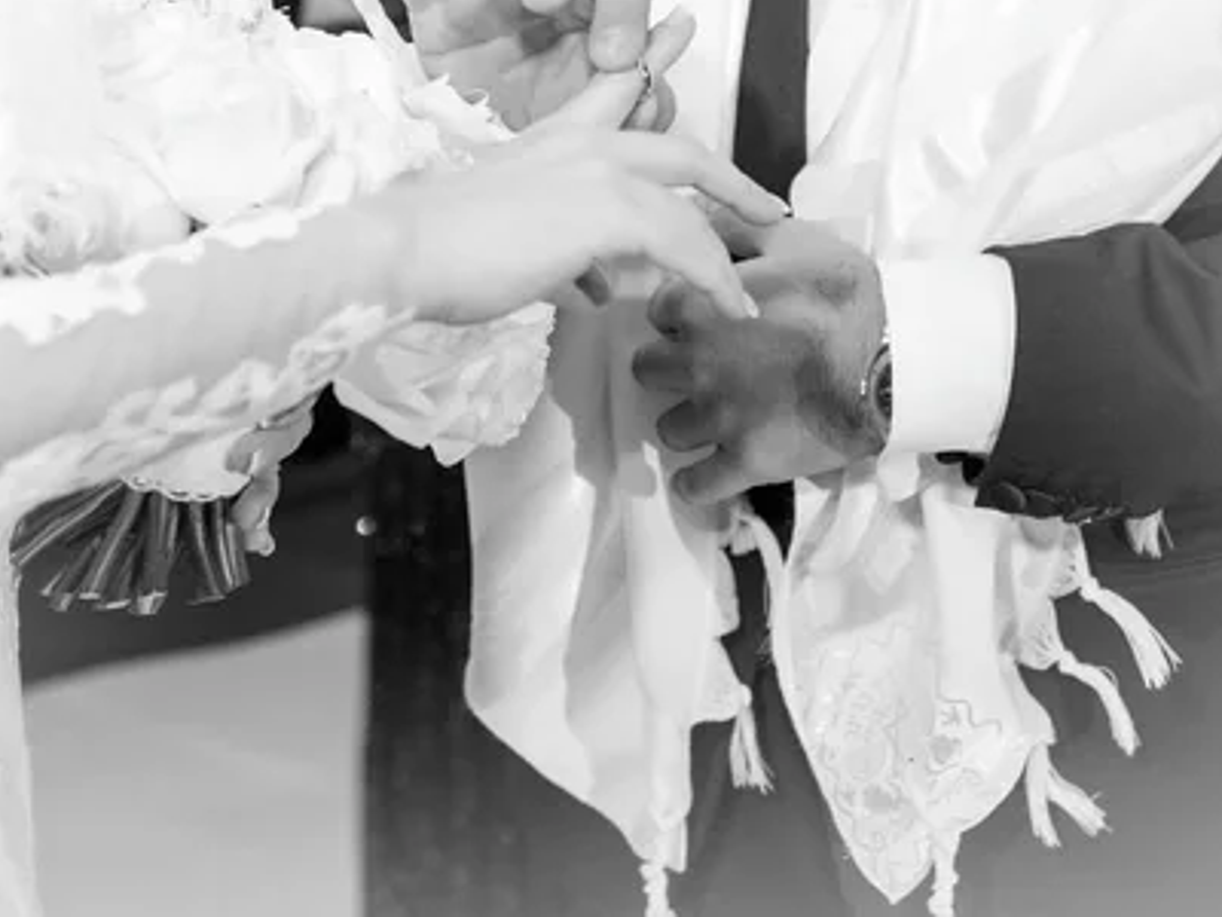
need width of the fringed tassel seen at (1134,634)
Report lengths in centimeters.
1.5 cm
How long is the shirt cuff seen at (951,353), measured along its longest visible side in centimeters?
8.3 cm
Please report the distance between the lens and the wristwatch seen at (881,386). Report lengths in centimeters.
109.0 cm
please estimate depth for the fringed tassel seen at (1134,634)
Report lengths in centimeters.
115.3 cm
